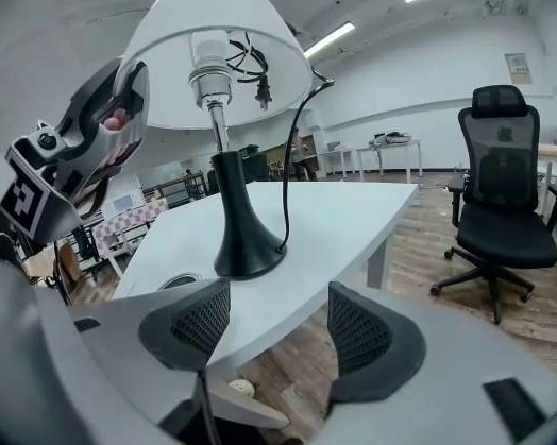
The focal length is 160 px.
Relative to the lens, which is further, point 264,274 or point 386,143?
point 386,143

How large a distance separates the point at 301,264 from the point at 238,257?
0.249ft

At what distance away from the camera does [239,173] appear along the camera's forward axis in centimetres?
18.3

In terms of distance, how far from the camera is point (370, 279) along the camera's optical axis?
470mm

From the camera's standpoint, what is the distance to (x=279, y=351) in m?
0.76

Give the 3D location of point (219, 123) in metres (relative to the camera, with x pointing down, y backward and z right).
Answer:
(-0.117, -0.164, -0.071)

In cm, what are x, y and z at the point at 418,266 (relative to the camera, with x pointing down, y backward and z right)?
(34.8, -96.0, 102.5)

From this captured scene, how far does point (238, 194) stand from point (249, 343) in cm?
15.1

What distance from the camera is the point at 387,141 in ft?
7.29

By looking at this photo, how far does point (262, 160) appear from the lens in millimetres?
2109

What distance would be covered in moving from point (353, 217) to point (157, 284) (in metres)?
0.33

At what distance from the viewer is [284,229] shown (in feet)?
0.94

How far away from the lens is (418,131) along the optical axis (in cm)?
247.4

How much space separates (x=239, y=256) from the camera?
193mm

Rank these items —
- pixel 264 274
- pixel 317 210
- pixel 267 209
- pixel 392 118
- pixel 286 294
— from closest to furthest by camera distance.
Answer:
pixel 286 294
pixel 264 274
pixel 317 210
pixel 267 209
pixel 392 118

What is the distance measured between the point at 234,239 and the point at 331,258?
12.0 cm

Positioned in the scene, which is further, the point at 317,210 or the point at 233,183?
the point at 317,210

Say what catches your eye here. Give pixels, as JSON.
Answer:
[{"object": "lamp", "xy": [224, 98]}]
